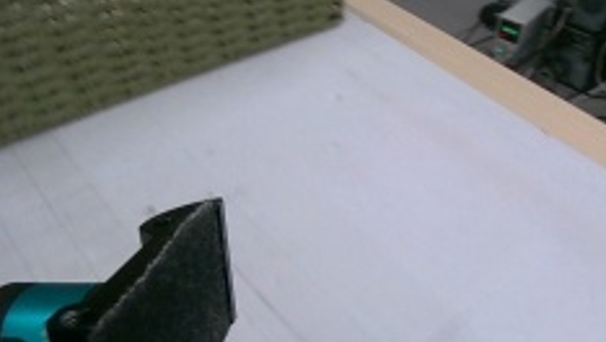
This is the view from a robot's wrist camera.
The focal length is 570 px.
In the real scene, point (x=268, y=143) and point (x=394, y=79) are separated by 0.120 m, point to point.
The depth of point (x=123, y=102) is 0.411 m.
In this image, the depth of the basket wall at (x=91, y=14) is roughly 0.368 m.
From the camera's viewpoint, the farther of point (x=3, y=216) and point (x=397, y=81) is point (x=397, y=81).
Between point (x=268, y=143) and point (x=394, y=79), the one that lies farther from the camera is point (x=394, y=79).
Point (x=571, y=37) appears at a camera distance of 1.511 m.
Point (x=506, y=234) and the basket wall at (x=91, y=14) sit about 0.279 m from each other.
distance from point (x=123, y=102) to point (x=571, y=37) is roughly 1.443 m
